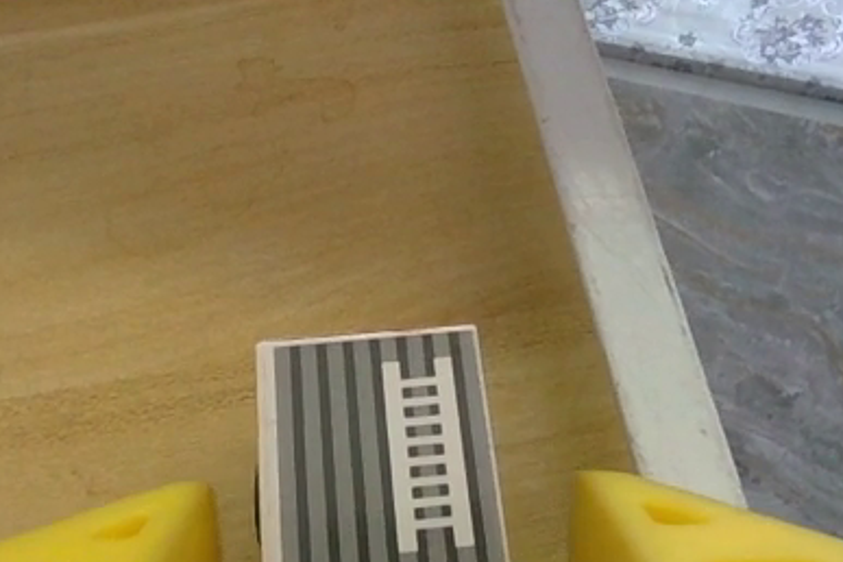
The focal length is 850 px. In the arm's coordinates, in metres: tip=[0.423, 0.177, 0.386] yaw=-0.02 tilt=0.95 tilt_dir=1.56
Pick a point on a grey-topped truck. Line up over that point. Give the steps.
Grey-topped truck: pixel (384, 480)
Going straight down, the gripper lands at: (396, 516)
Offset right in the picture: about -0.001 m
Offset up in the picture: about 0.003 m
Picture right, in the arm's axes = (cos(yaw), sin(yaw)) = (cos(-0.02), sin(-0.02)) = (1.000, -0.020)
Picture up, in the arm's axes = (-sin(yaw), cos(yaw)) = (0.020, 1.000)
Move = offset right * picture right + offset up * picture up = -0.001 * (1.000, -0.020) + 0.003 * (0.020, 1.000) = (-0.001, 0.003) m
Target = tip + move = (0.423, 0.177) + (-0.001, 0.003) = (0.422, 0.180) m
Distance to move = sqrt((-0.001)^2 + 0.003^2) = 0.003 m
Lined up already (within 0.02 m)? 0.003 < 0.02, so yes
